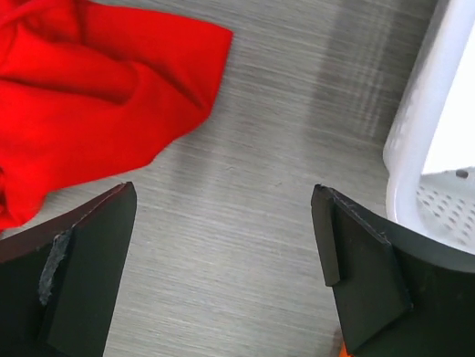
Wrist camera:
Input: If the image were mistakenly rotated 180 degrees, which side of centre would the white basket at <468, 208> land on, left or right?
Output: left
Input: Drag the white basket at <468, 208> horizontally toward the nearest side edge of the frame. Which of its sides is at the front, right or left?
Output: right
